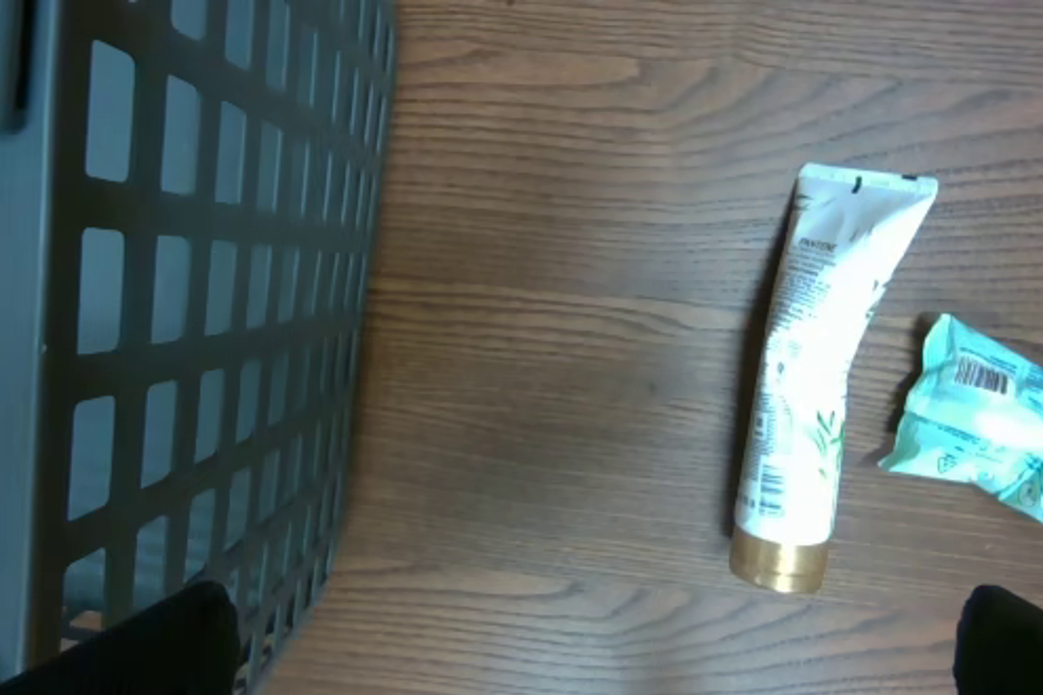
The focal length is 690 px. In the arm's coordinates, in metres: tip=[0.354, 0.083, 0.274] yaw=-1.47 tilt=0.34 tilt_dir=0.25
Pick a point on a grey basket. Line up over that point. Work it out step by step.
Grey basket: at (150, 230)
Spot straight below the gripper: (611, 383)
Gap right in the image ≈ -0.102 m
Gap up in the image ≈ 0.060 m
Image right, in the arm's axes = (cos(yaw), sin(yaw)) = (cos(-1.47), sin(-1.47)) = (0.101, -0.995)
Image up, in the arm's axes = (-sin(yaw), cos(yaw)) = (0.995, 0.101)
Move = gap right × image right + gap up × image up = -0.102 × (0.101, -0.995) + 0.060 × (0.995, 0.101) = (0.049, 0.108) m
New position = tip + move = (0.354, 0.083) + (0.049, 0.108) = (0.403, 0.191) m
Length of the move = √(0.049² + 0.108²) = 0.119 m
Lined up to begin with (within 0.02 m)? 0.119 ≥ 0.02, so no
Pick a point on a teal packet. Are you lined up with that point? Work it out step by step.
Teal packet: at (1020, 439)
Spot straight below the gripper: (611, 383)
Gap right in the image ≈ 0.194 m
Gap up in the image ≈ -0.018 m
Image right, in the arm's axes = (cos(yaw), sin(yaw)) = (cos(-1.47), sin(-1.47)) = (0.101, -0.995)
Image up, in the arm's axes = (-sin(yaw), cos(yaw)) = (0.995, 0.101)
Move = gap right × image right + gap up × image up = 0.194 × (0.101, -0.995) + (-0.018) × (0.995, 0.101) = (0.002, -0.195) m
New position = tip + move = (0.354, 0.083) + (0.002, -0.195) = (0.356, -0.112) m
Length of the move = √(0.002² + (-0.195)²) = 0.195 m
Lined up (within 0.02 m)? 0.195 ≥ 0.02, so no
